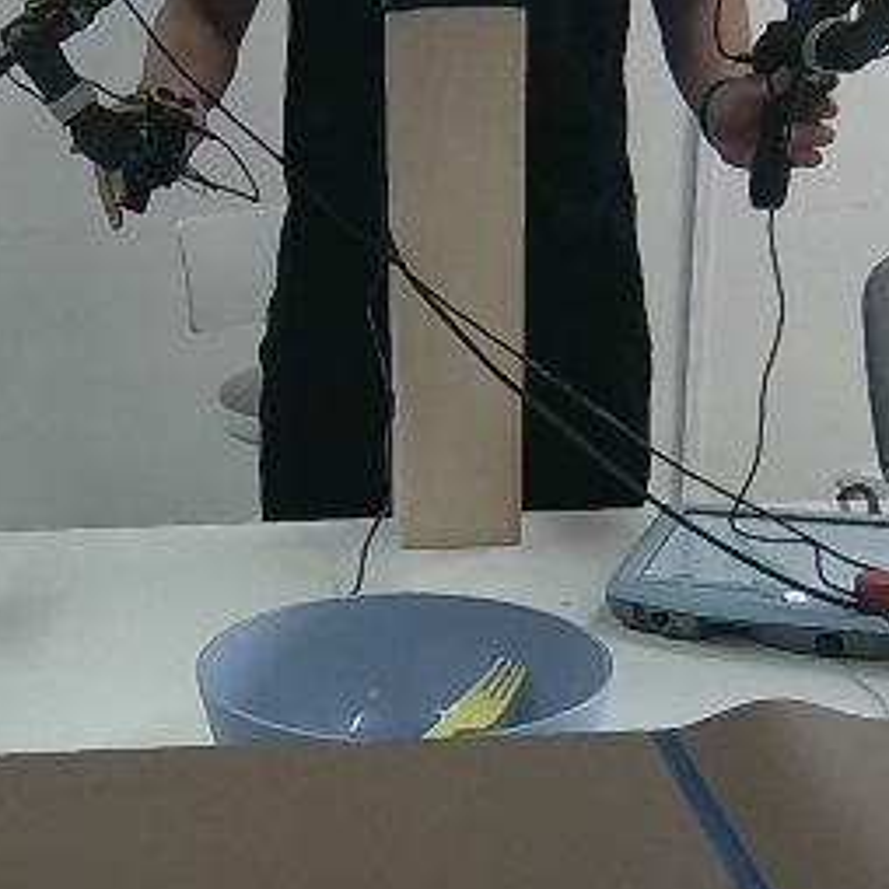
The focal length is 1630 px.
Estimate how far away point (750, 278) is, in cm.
252.4
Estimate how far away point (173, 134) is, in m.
1.372
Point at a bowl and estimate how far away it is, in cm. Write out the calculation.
Location: (334, 670)
Edge pixels: (197, 671), (610, 662)
Size in the image = sqrt((610 - 197)^2 + (671 - 662)^2) = 413 px
Physical size: about 19.6 cm
Distance from the camera = focal length * physical size / size in the image = 1630 * 19.6 / 413 = 77.4 cm
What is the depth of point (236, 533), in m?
1.307
